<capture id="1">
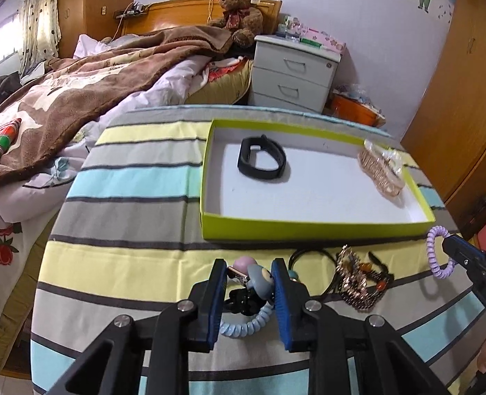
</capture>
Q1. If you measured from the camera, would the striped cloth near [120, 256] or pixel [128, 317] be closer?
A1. Pixel [128, 317]

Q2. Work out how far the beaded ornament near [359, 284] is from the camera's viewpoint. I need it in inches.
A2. 6.1 inches

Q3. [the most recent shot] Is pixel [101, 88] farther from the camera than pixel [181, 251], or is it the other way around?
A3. Pixel [101, 88]

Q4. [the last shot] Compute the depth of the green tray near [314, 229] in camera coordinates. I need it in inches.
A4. 6.6 inches

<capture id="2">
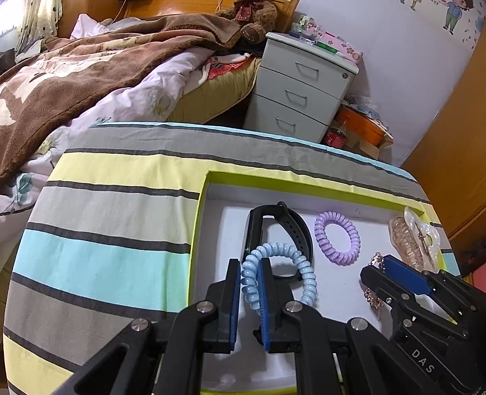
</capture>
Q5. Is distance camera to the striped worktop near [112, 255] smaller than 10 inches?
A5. Yes

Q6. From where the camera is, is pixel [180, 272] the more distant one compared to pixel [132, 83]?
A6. No

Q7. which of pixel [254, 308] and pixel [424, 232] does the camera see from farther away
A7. Pixel [424, 232]

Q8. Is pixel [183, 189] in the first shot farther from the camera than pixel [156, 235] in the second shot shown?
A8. Yes

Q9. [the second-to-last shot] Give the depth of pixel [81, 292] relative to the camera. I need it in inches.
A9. 5.0 inches

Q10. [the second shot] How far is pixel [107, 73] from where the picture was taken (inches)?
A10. 18.3 inches

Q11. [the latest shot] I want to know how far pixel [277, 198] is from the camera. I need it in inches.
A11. 7.2 inches

